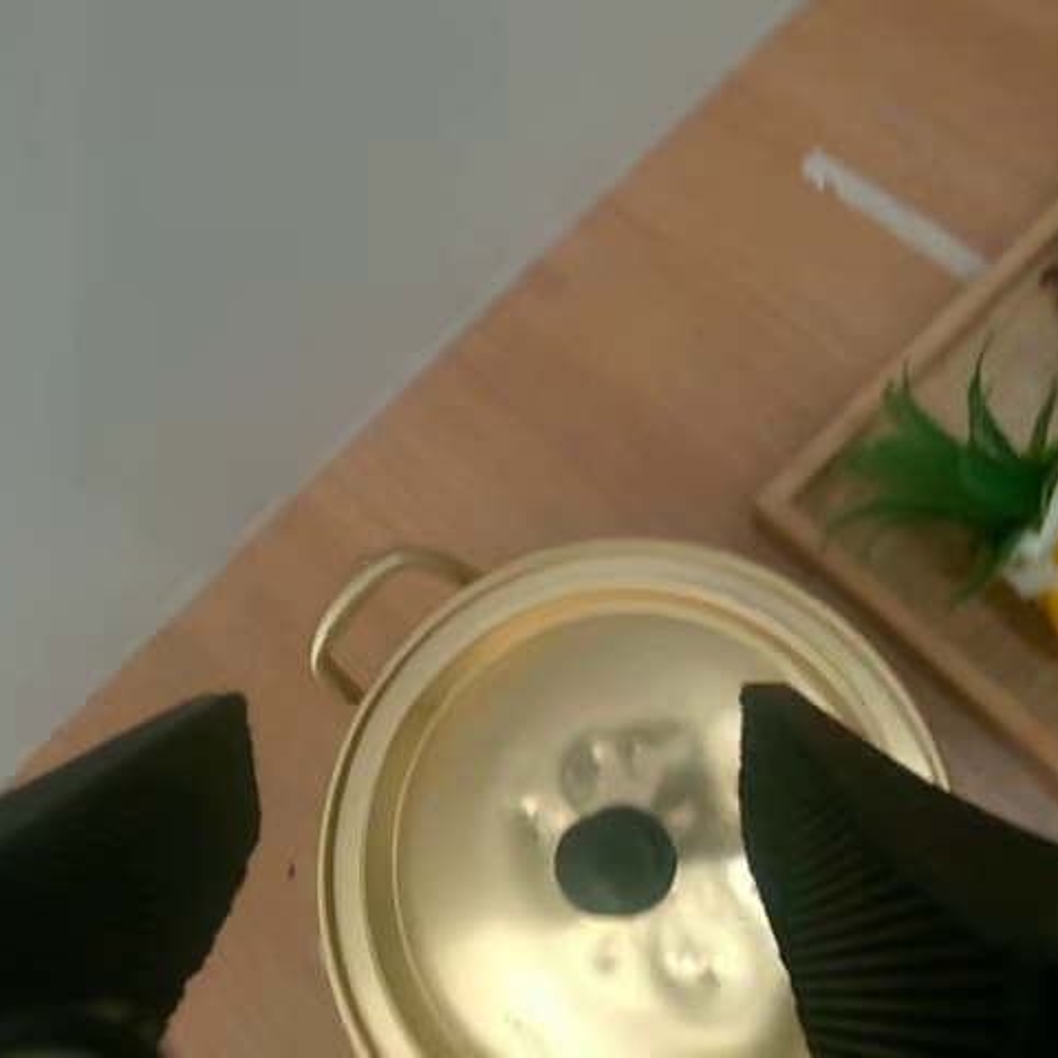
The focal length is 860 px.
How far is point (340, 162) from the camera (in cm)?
25.7
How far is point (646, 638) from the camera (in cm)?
24.1
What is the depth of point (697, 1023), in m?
0.210
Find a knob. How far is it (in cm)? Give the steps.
Location: (618, 862)
Opposite edges: (616, 805), (616, 915)
Apparent size = 915 − 805 = 110 px
Actual size ≈ 2.5 cm
Distance = focal length × actual size ÷ apparent size = 860 × 2.5 ÷ 110 = 19.5 cm
